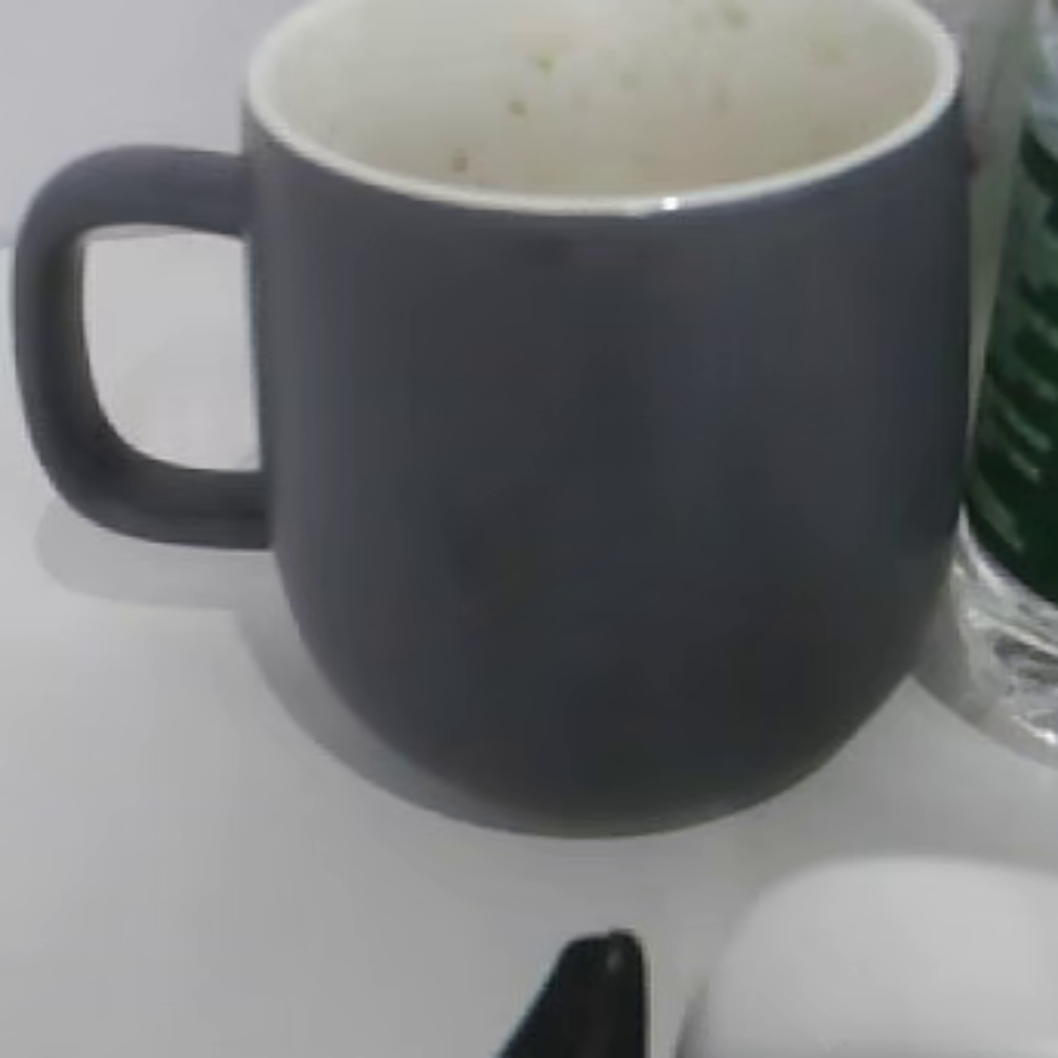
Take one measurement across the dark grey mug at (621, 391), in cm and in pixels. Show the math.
Real span ~ 12.1 cm
Edges: (20, 391), (967, 391)
Span in the image = 967 - 20 = 947 px
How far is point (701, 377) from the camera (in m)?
0.149
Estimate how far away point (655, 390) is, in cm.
14.8
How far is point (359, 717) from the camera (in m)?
0.191
